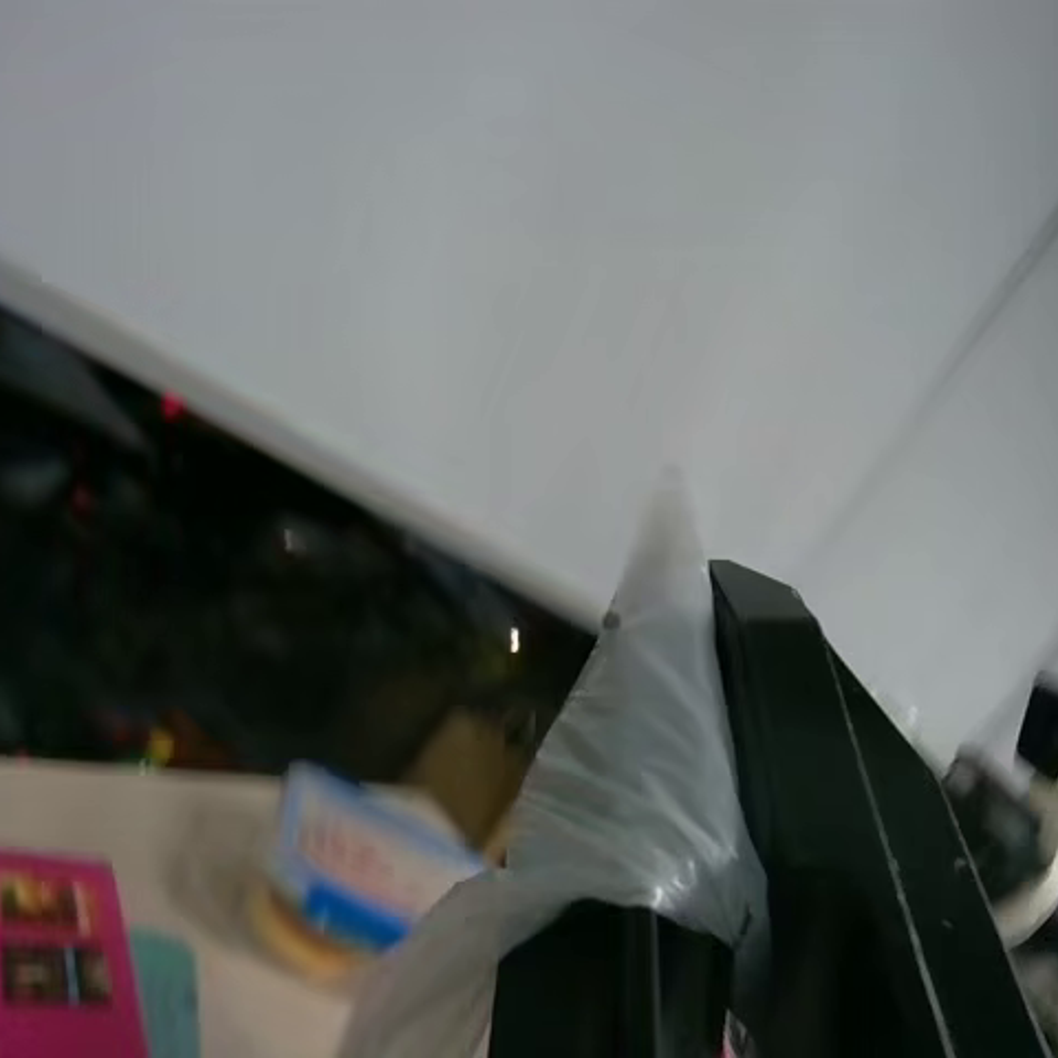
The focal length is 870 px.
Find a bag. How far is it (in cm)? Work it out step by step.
Position in the image: (629, 750)
Edge pixels: (525, 775), (765, 915)
Span in pixels = sqrt((765 - 525)**2 + (915 - 775)**2) = 278 px
Real span ~ 2.1 cm
Distance from the camera = focal length * real span / span in pixels = 870 * 2.1 / 278 = 6.6 cm
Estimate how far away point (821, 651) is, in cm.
7.3
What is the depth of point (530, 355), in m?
0.816
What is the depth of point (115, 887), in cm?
44.1
